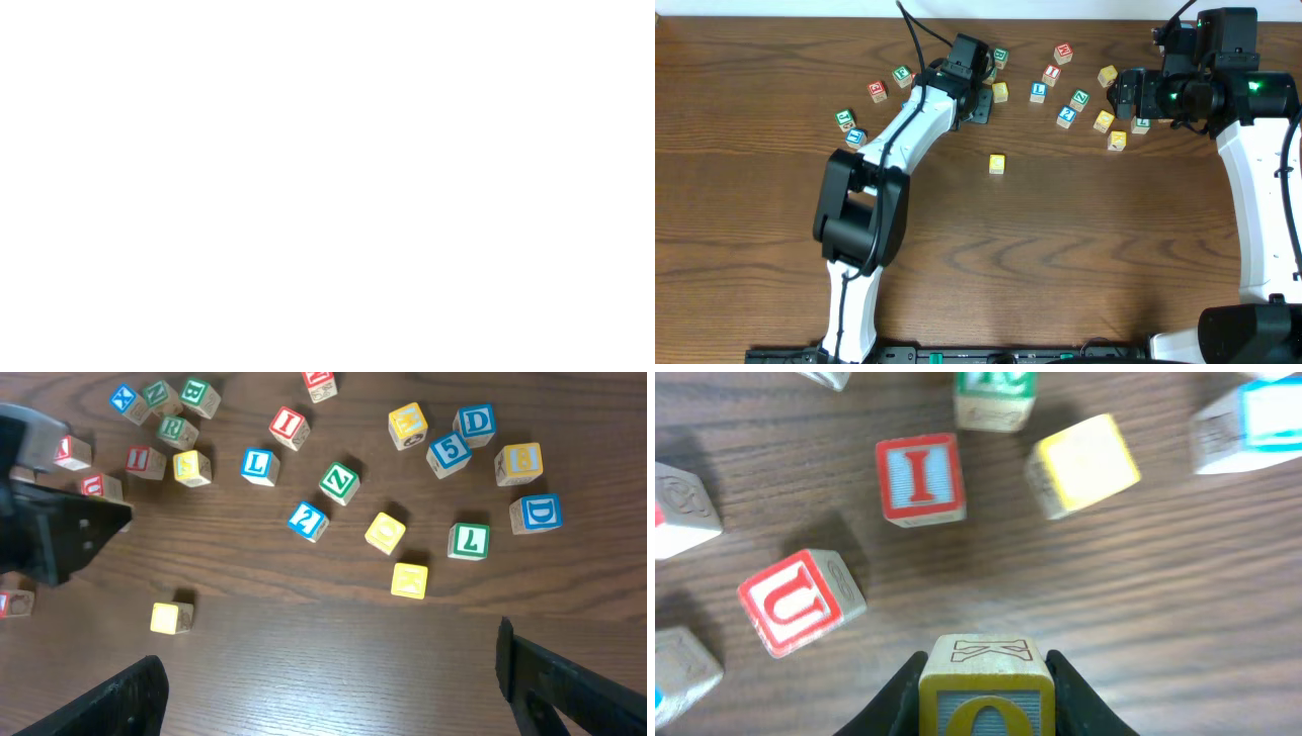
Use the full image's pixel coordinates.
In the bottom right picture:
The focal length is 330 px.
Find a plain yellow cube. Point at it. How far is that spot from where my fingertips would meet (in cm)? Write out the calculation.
Where the fingertips would meet: pixel (977, 671), depth ≈ 9.5 cm
Plain yellow cube: pixel (1082, 465), depth ≈ 12.7 cm
Ahead = object depth - fingertip depth = 12.7 - 9.5 = 3.2 cm
Right of the fingertips ≈ 4.0 cm
Down from the fingertips ≈ -6.8 cm
Total distance = √(ahead² + right² + down²) = √(3.2² + 4.0² + (-6.8)²) = 8.5 cm
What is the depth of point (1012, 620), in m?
0.155
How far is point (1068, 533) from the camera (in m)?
0.157
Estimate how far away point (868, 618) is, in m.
0.151
